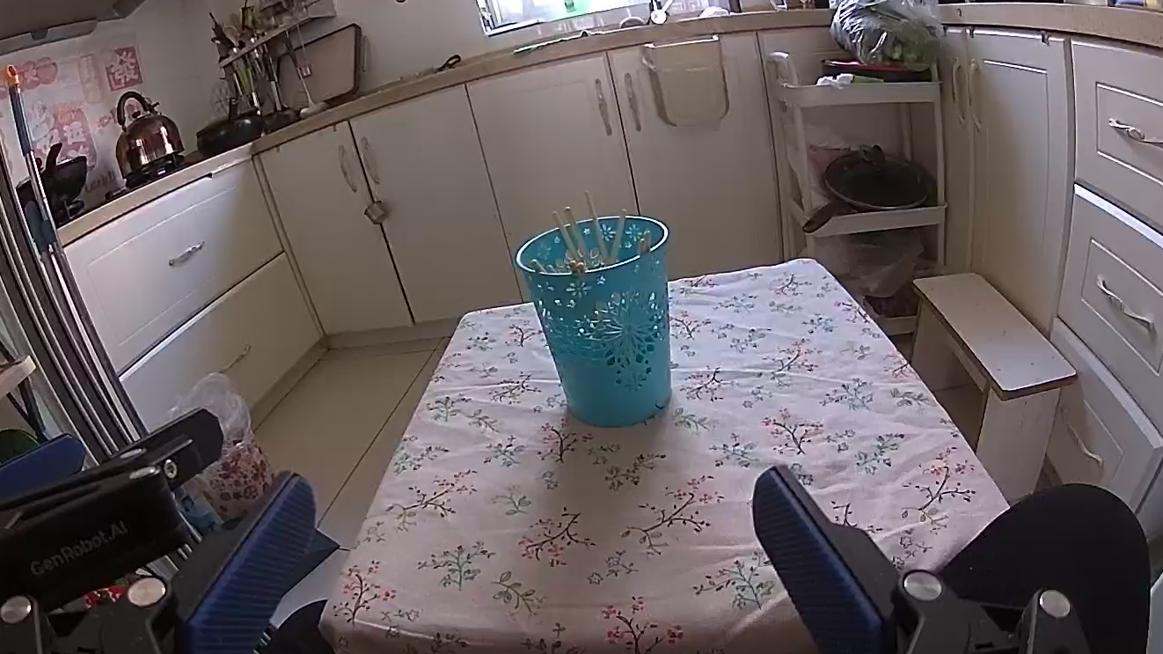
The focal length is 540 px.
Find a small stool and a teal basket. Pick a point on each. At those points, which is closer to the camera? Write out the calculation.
Small stool: pixel (976, 349), depth ≈ 63.1 cm
Teal basket: pixel (605, 318), depth ≈ 41.6 cm
Depths: 41.6 < 63.1
Closer: teal basket
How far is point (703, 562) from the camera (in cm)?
31.7
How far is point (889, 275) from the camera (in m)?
1.050
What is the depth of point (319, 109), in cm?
163.0
